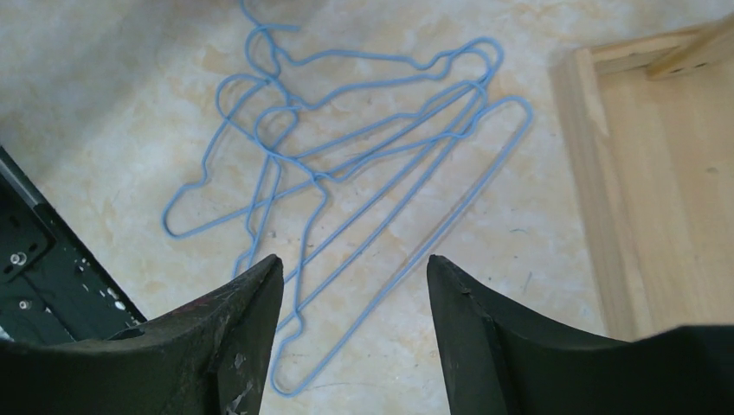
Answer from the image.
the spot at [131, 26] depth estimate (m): 0.415
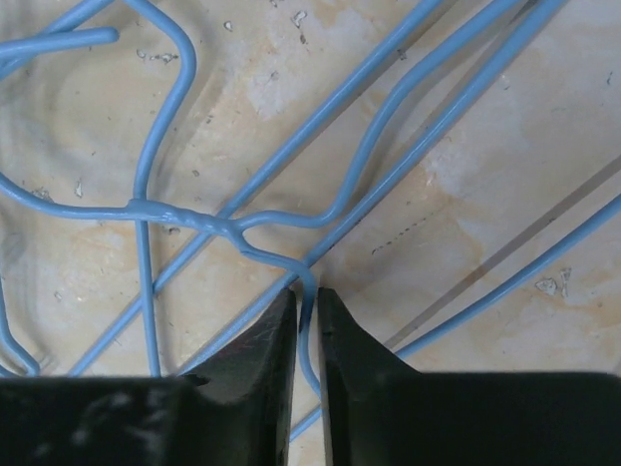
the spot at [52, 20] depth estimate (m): 0.118
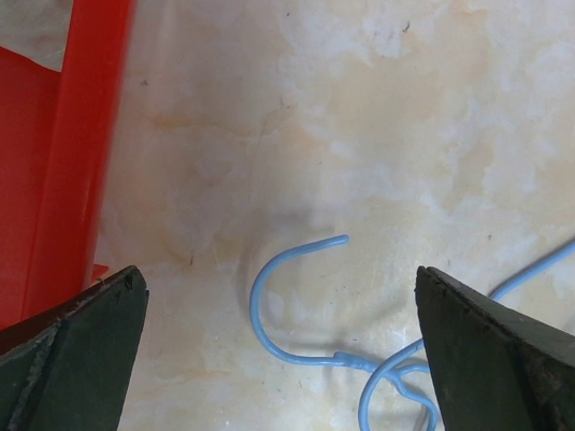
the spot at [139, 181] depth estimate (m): 0.196
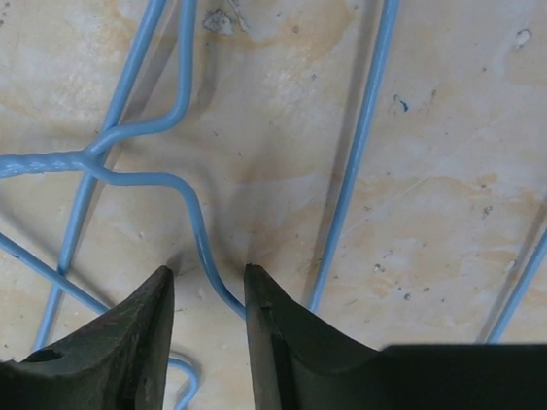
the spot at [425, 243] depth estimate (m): 0.158
